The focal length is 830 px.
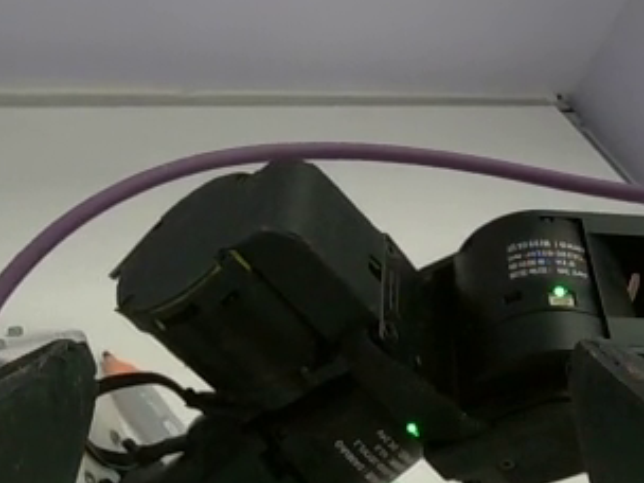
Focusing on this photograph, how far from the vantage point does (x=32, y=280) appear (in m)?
0.596

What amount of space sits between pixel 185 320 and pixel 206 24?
62.5 centimetres

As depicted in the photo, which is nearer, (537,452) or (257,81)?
(537,452)

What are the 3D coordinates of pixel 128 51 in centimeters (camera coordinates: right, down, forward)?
(-18.3, -18.0, 80.1)

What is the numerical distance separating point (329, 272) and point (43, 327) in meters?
0.391

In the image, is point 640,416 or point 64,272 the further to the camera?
point 64,272

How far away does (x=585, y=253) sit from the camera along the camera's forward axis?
0.260 m

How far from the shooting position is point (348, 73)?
93.5cm

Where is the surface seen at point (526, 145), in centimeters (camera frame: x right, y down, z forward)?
(24.0, -11.2, 96.3)

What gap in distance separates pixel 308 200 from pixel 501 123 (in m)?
0.778

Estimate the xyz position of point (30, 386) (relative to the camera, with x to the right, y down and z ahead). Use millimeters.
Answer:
(-42, 21, 122)

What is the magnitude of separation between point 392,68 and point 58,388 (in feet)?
2.831

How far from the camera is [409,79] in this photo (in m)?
0.983

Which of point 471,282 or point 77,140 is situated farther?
point 77,140

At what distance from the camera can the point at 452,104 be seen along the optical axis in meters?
1.000

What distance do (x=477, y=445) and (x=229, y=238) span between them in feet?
0.309

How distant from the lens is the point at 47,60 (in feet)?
2.535

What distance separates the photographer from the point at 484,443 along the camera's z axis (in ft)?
0.788

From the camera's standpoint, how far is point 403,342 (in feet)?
0.799

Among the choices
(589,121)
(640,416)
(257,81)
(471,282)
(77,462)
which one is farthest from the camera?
(589,121)

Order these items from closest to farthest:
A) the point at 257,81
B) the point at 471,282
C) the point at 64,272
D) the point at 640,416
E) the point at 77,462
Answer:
the point at 640,416, the point at 77,462, the point at 471,282, the point at 64,272, the point at 257,81

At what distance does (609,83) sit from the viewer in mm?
1071
